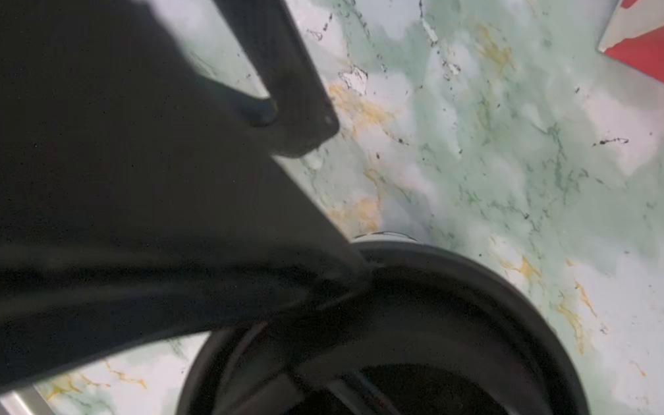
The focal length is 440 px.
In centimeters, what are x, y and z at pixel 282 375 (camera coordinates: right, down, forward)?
(-0.7, 2.5, 7.0)

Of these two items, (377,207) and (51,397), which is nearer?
(377,207)

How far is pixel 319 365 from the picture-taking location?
0.231 feet

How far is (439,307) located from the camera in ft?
0.266

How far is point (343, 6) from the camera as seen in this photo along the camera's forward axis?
0.617ft

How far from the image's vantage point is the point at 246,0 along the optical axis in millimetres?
73

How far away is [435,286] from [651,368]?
0.169 m

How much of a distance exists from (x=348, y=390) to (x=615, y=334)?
0.561 ft

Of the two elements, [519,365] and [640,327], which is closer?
[519,365]

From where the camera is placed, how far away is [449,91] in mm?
186

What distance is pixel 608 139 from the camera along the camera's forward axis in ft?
0.588

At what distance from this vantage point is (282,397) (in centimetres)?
7.0

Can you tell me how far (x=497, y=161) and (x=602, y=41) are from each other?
61 mm

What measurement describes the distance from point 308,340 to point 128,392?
18.1 cm

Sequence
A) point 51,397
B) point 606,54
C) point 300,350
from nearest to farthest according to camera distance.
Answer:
point 300,350 → point 606,54 → point 51,397

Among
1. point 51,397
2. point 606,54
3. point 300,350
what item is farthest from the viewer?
point 51,397

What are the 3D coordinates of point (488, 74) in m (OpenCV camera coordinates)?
(0.067, -0.052, 0.183)

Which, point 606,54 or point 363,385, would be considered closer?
point 363,385

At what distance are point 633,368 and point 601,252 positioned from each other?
2.14 inches

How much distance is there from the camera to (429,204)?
19.1 cm

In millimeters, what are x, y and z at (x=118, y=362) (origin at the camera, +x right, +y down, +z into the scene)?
(-99, 70, 217)

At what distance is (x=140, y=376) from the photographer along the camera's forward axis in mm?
216
